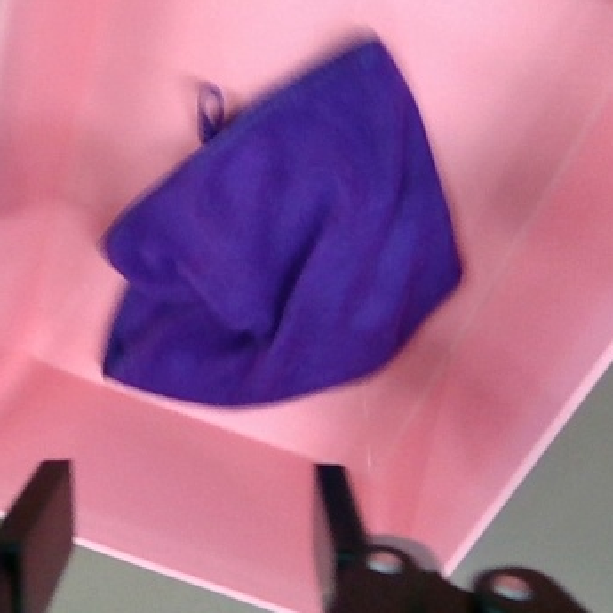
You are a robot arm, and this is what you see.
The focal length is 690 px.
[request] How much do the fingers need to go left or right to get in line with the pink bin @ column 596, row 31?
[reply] Right: 16.1 cm.
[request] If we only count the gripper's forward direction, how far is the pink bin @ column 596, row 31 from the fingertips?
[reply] Around 14.0 cm.
